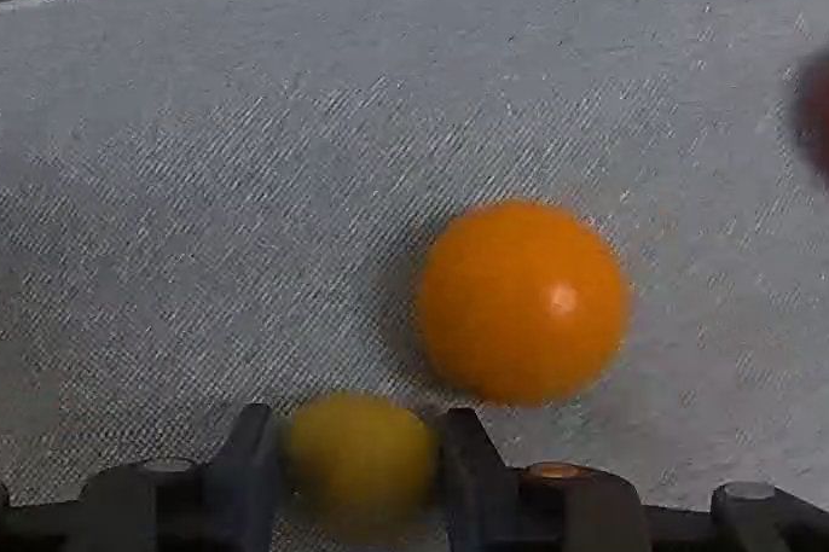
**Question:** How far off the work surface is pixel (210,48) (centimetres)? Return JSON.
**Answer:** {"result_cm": 0}

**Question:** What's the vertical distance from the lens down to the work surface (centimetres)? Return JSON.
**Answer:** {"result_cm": 17}

